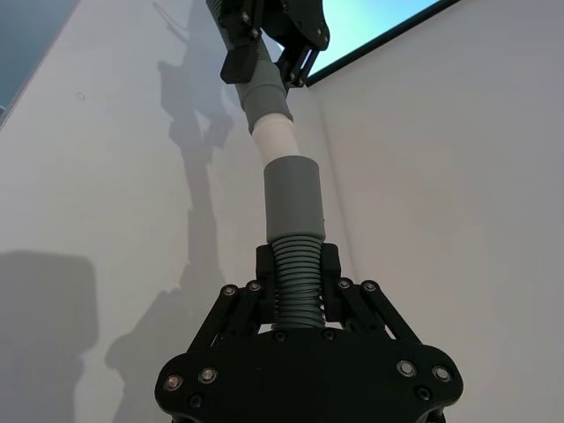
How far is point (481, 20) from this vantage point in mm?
635

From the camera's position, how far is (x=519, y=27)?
59.1 centimetres

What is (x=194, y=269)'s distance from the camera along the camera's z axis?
0.783 ft

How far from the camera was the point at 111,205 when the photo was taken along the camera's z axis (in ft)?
0.674

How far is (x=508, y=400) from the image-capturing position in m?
0.397

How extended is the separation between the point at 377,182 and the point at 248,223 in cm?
39.5

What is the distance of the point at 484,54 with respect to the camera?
1.991 feet

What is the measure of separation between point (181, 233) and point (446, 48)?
0.654 meters

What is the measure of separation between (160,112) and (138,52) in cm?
5.8

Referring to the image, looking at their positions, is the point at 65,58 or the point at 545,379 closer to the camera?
the point at 65,58

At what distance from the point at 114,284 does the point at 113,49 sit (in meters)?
0.184

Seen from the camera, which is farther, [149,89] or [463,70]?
[463,70]

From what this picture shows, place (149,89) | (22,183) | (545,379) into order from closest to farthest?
1. (22,183)
2. (149,89)
3. (545,379)

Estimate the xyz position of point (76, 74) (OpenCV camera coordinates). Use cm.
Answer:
(-13.7, -9.0, 22.6)

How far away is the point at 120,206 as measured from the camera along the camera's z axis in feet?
0.690

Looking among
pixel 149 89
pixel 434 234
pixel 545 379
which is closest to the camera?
pixel 149 89

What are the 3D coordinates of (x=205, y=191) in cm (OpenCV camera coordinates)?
(-6.3, -1.6, 28.1)

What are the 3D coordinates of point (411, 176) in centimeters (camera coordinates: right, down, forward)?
(22.4, -6.1, 60.4)

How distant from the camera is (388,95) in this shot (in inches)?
27.61

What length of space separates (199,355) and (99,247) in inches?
4.42

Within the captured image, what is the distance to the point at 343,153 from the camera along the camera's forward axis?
0.716m

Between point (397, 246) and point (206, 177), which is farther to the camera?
point (397, 246)

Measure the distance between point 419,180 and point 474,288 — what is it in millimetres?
201
